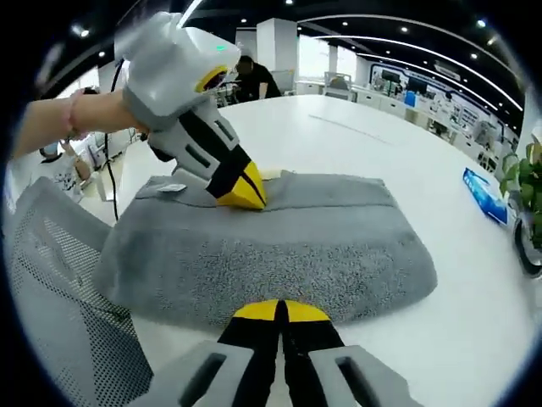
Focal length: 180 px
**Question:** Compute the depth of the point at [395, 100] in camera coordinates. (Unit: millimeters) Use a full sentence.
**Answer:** In camera coordinates, the point at [395, 100] has a depth of 1655 millimeters.

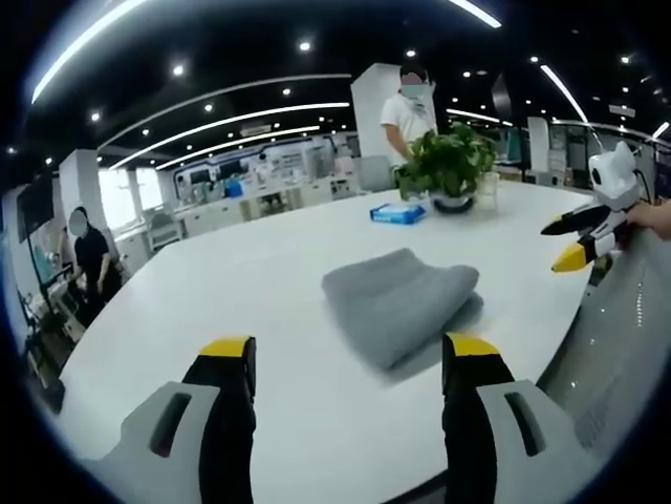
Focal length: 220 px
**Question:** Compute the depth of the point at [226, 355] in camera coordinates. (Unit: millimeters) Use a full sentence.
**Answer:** In camera coordinates, the point at [226, 355] has a depth of 78 millimeters.

